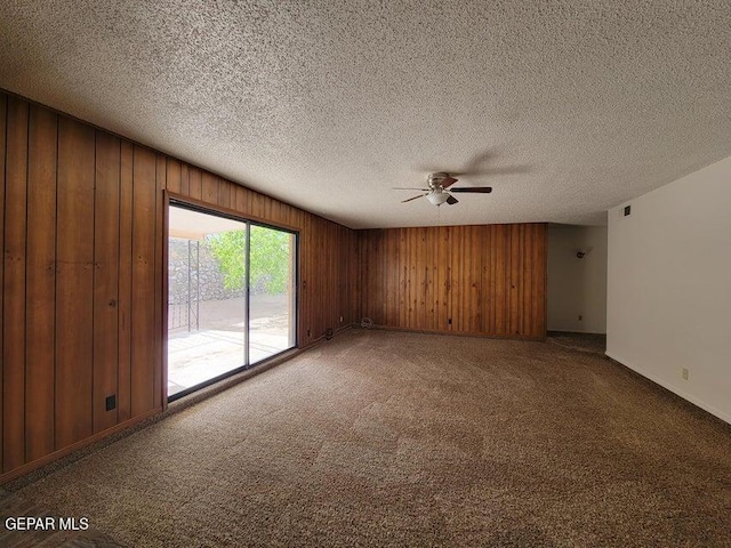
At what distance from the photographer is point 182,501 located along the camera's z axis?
154 centimetres

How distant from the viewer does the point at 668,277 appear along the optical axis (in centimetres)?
301

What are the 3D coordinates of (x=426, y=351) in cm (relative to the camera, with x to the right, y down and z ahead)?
(99, 125, 461)

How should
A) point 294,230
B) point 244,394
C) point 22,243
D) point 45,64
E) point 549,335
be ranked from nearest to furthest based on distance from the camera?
1. point 45,64
2. point 22,243
3. point 244,394
4. point 294,230
5. point 549,335

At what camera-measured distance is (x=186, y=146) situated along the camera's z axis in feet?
7.39

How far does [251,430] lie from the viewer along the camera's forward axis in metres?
2.25

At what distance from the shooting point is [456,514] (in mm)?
1466

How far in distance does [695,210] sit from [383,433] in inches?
139

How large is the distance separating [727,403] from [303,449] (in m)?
3.45

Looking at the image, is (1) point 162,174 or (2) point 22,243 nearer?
(2) point 22,243

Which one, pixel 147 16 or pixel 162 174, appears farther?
pixel 162 174

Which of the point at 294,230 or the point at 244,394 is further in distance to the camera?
the point at 294,230

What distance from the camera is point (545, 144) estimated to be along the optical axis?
214cm

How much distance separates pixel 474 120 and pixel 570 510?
2.27 meters

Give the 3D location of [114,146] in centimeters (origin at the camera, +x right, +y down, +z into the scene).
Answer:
(-183, -93, 208)

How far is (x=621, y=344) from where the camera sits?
12.8 ft

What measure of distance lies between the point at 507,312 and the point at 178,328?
5604 mm

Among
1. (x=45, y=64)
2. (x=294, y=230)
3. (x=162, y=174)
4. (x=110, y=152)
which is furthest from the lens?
(x=294, y=230)

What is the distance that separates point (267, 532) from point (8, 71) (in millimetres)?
2575

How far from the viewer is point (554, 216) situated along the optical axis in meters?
4.75

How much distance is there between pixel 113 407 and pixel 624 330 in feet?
18.5

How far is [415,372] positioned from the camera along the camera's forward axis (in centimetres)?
360

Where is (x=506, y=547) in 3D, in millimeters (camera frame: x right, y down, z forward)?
(638, 1238, 1288)
